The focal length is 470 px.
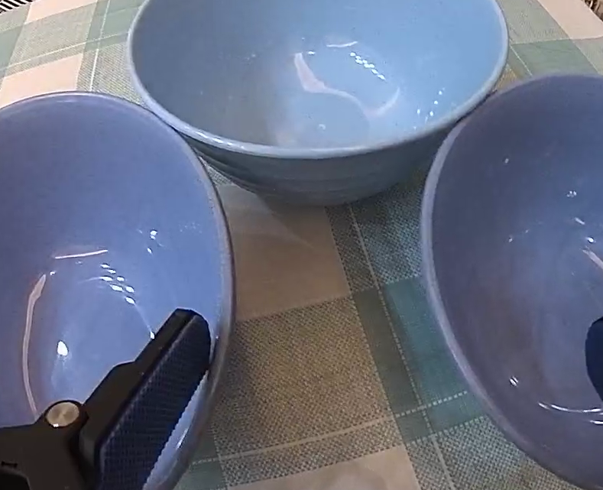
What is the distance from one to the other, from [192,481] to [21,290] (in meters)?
0.142

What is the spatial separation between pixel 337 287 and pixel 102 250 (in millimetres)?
140

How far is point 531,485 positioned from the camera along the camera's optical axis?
8.66 inches

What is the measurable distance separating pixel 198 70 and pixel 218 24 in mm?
35

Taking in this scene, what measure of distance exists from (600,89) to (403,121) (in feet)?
0.428

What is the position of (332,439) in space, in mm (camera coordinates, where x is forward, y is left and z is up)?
(243, -13, -107)

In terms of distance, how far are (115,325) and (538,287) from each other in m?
0.235

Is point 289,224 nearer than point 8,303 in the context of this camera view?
No

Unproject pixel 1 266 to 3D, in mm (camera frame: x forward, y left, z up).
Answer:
(230, 174, -18)

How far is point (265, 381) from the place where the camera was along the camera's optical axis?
0.256m

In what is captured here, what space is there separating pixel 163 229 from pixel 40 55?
325 mm

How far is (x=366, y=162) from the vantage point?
0.191m

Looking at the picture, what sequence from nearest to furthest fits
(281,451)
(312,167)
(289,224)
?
(312,167) < (281,451) < (289,224)

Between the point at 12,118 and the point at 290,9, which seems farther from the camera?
the point at 290,9

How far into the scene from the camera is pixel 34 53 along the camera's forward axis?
39.9cm

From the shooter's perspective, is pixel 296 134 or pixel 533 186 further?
pixel 296 134

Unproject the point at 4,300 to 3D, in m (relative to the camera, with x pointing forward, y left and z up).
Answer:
(0.231, 0.174, -0.038)

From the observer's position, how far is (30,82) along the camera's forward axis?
0.379 m

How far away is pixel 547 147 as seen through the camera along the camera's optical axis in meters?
0.216

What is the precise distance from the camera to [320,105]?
314 millimetres

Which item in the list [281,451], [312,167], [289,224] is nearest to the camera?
[312,167]

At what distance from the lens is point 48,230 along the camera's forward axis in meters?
0.241

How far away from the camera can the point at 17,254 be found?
23.6cm
